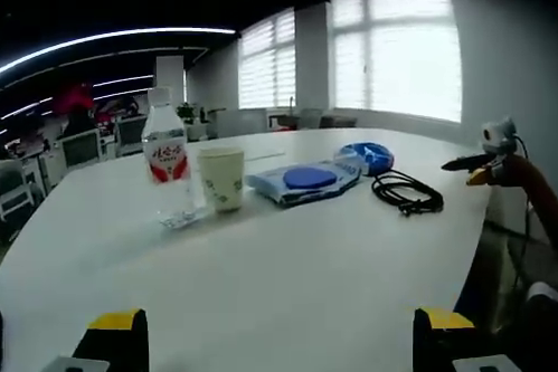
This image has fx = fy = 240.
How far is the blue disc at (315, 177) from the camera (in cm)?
44.0
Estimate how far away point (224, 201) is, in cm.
31.3
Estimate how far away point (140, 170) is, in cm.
60.3
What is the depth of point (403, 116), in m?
2.18
